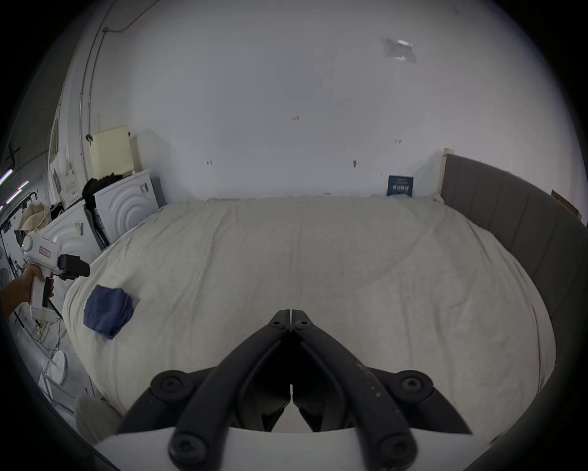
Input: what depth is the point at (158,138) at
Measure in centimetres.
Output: Its depth is about 101.6 cm.
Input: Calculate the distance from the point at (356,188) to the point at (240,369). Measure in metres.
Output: Somewhere around 1.091 m.
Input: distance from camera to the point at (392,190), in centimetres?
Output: Approximately 95.7 cm.
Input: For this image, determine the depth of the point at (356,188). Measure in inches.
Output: The depth is 39.6 in.
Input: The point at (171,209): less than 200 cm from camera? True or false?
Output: true
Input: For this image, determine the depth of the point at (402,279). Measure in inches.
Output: The camera is 14.2 in from the point at (402,279).
